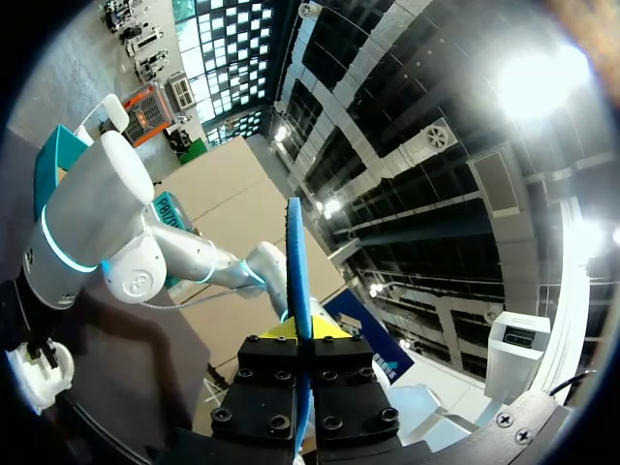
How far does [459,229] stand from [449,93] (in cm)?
302.3

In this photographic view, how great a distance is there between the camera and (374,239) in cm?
666.7

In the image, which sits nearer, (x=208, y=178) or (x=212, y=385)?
(x=212, y=385)

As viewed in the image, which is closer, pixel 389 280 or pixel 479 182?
pixel 479 182

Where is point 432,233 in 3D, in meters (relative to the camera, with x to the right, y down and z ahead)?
(3.186, -0.091, 4.564)

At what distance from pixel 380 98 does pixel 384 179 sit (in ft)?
7.750

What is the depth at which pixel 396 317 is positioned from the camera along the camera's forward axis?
7.339 metres

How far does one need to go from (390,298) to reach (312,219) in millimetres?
4684

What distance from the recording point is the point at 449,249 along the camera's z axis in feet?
14.898

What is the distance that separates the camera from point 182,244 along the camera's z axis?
32.5 cm

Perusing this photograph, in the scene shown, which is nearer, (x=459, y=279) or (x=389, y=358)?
(x=389, y=358)

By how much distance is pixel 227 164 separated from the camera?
231.2 cm

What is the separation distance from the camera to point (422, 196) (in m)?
4.665

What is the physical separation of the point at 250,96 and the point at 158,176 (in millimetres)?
5741

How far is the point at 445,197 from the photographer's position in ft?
13.470

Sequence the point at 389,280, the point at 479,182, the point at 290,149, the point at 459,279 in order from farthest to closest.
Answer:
the point at 290,149 → the point at 389,280 → the point at 459,279 → the point at 479,182

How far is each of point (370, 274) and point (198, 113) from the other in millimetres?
9491

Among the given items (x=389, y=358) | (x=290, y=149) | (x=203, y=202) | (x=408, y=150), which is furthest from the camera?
(x=290, y=149)

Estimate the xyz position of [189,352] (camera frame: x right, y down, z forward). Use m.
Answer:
(-0.507, 0.490, 0.667)

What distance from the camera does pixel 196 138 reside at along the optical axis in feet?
21.325

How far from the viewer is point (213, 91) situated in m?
5.604

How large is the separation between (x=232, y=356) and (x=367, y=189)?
5.641m

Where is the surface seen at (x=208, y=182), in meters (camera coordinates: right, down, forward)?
(-1.204, -0.666, 2.218)
